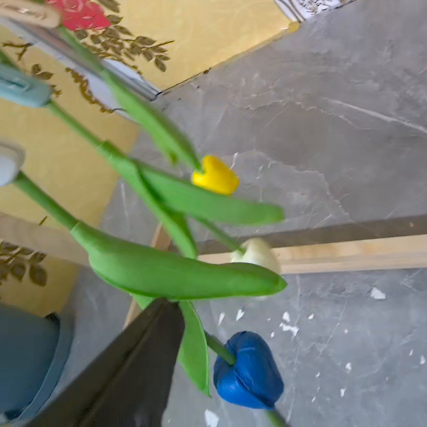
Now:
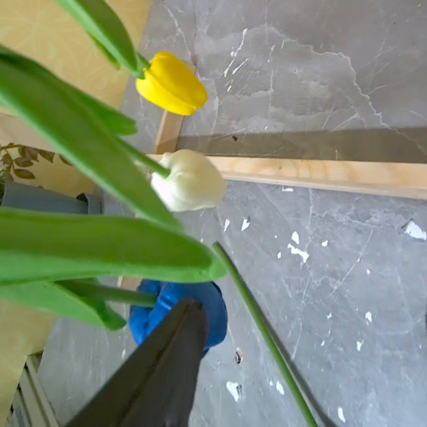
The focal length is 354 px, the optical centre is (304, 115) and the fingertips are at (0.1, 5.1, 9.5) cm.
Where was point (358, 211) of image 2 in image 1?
[335, 286]
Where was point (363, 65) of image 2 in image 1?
[333, 179]
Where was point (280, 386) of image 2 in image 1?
out of view
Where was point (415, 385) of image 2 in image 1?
[386, 409]
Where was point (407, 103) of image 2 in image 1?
[365, 204]
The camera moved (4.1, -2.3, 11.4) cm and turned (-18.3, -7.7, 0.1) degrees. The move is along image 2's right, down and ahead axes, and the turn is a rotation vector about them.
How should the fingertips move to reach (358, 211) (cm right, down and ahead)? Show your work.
Same point in image 1: (335, 286)
Lens distortion: small, but non-square pixels can throw off triangulation
Estimated depth ≈ 25.1 cm
Right of the camera ≈ 3.8 cm
Down from the camera ≈ 6.4 cm
From the fingertips = (right, down, depth) - fingertips = (3.8, 6.4, 25.1) - (0.1, 5.1, 9.5) = (3.7, 1.3, 15.6) cm
Would the fingertips close on that exact spot? no
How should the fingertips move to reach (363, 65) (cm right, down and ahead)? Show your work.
Same point in image 1: (333, 179)
Lens distortion: small
Without the rotation = (333, 179) rotated by (18.3, 7.7, -0.1) degrees = (382, 65)
Disparity in x = 382 - 363 = 19 px
Pixels from centre = 382 - 304 = 78 px
Depth = (focal length × move right - pixels from centre × move ahead) / disparity = (354 × 4.1 - 78 × 11.4) / 19 = (1451.4 - 889.2) / 19 = 562.2 / 19 = 29.6 cm
Right of the camera ≈ 4.9 cm
Down from the camera ≈ -3.9 cm
From the fingertips = (right, down, depth) - fingertips = (4.9, -3.9, 29.6) - (0.1, 5.1, 9.5) = (4.8, -9.0, 20.1) cm
Would the fingertips close on that exact spot? no
